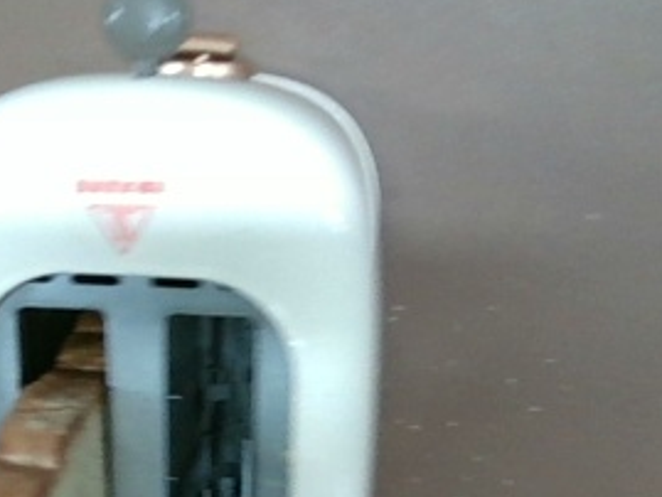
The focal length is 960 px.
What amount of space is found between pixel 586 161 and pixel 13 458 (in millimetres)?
273

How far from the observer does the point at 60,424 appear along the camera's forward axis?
227 mm

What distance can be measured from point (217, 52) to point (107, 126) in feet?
0.397

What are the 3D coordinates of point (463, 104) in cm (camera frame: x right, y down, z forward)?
(5.3, -5.7, 40.3)

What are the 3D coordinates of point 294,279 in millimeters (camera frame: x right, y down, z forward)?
(-10, 8, 249)

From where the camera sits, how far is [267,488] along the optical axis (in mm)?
261

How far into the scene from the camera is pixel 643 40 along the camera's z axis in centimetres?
40.0

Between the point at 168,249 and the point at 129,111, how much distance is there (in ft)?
0.119

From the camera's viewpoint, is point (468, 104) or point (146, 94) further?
point (468, 104)

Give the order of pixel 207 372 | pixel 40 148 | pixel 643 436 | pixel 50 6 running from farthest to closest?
1. pixel 643 436
2. pixel 50 6
3. pixel 207 372
4. pixel 40 148

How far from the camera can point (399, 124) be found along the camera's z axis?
40.4cm

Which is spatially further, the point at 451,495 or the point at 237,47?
the point at 451,495

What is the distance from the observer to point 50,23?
398mm

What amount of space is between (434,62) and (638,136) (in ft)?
0.289

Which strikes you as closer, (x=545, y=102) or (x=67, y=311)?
(x=67, y=311)

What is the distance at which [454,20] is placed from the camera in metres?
0.398

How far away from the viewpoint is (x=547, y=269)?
41.3 centimetres

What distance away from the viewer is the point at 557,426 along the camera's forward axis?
42.3 centimetres

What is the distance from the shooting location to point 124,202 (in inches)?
9.63

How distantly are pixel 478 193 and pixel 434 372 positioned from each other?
0.079 m

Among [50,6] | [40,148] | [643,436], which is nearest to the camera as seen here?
[40,148]

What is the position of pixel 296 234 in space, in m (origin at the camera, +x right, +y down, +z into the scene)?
(-0.009, -0.003, 0.247)

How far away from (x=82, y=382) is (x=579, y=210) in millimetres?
234
